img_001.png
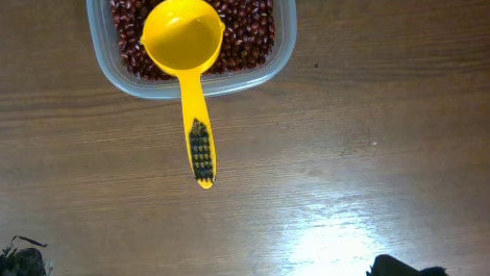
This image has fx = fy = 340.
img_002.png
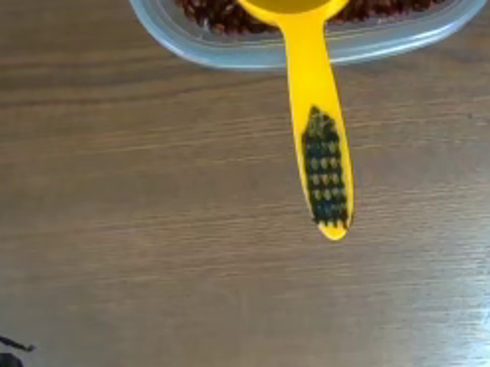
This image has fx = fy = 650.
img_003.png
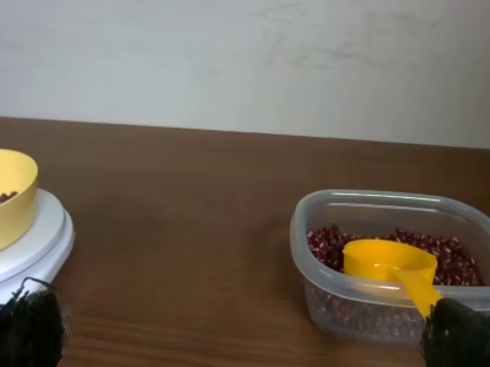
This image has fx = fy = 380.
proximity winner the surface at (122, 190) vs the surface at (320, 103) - The surface at (122, 190).
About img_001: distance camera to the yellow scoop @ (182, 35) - 27.7 cm.
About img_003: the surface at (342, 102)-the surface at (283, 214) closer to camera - The surface at (283, 214).
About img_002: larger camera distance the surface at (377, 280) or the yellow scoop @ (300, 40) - The surface at (377, 280).
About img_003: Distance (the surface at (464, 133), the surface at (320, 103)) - 23.6 cm.
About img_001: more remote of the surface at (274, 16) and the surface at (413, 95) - The surface at (413, 95).
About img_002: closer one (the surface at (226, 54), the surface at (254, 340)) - The surface at (226, 54).
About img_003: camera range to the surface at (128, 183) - 47.2 cm.
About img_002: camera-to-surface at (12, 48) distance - 36.4 cm.
